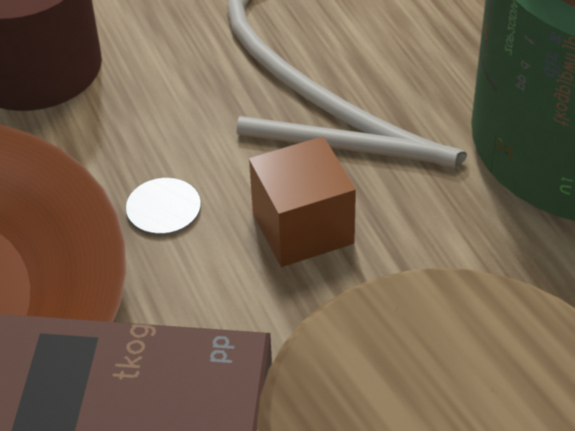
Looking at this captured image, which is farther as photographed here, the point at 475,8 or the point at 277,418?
the point at 475,8

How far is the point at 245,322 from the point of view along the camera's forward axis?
382 mm

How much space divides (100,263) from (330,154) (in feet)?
0.26

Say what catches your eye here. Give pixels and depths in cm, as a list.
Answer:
- cube (302, 201): 38.1 cm

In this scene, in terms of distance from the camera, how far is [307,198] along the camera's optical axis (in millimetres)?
381

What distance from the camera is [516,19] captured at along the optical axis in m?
0.36

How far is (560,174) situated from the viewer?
38.7 centimetres

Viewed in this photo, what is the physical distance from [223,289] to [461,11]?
159 mm

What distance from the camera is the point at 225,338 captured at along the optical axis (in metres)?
0.26

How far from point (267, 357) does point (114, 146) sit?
191mm

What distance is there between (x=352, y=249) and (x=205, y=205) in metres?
0.05

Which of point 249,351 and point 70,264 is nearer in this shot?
point 249,351

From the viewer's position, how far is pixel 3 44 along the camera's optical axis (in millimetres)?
425

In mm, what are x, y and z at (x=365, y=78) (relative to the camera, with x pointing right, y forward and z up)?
(28, 455, 49)

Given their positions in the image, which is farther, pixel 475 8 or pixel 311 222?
pixel 475 8

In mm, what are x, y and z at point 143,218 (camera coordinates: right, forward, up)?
(-47, 409, -1)

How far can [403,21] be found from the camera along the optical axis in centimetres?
47.6

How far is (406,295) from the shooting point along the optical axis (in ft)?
0.67
